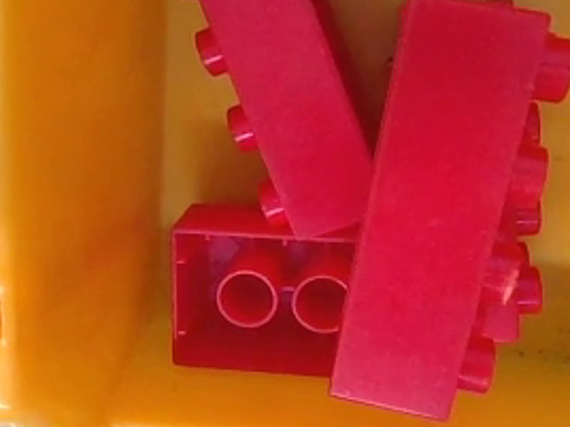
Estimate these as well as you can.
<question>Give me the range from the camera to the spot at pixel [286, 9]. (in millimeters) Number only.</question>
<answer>151</answer>
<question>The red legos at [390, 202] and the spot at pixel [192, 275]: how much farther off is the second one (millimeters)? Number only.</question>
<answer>48</answer>
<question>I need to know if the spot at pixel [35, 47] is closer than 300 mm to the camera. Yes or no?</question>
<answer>Yes</answer>
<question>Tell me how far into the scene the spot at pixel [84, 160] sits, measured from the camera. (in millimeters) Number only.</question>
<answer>147</answer>
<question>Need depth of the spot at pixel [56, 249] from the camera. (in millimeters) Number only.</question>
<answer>139</answer>
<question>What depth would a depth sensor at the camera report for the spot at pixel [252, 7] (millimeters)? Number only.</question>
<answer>152</answer>
